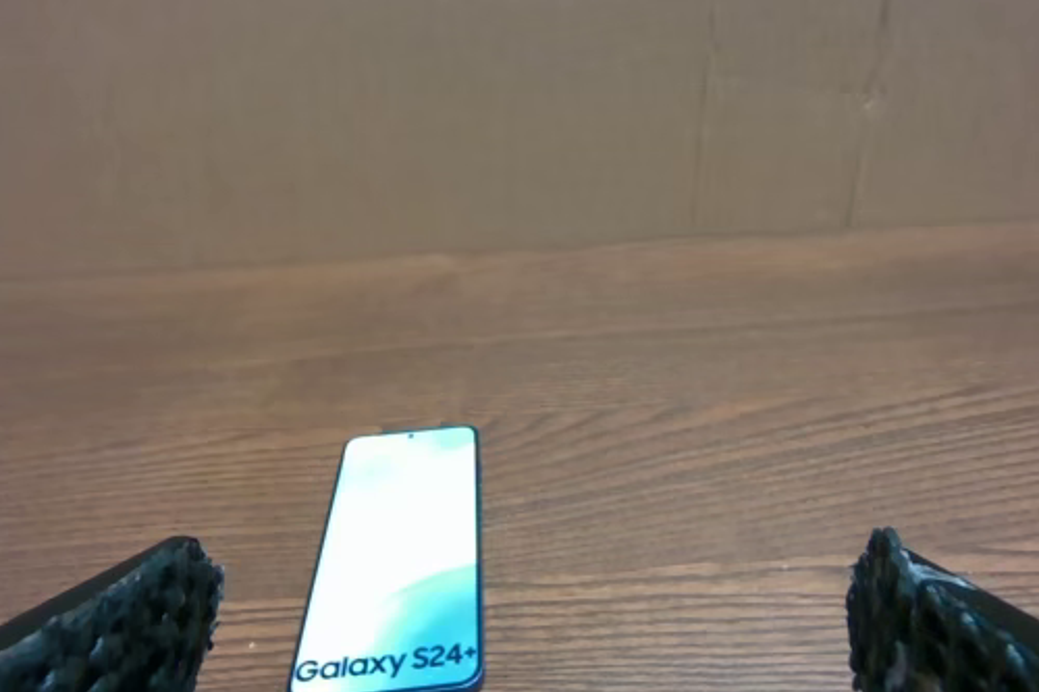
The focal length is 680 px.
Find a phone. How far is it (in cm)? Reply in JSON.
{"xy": [389, 647], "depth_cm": 26.8}
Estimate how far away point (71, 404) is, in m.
0.441
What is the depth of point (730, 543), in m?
0.316
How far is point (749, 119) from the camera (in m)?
0.581
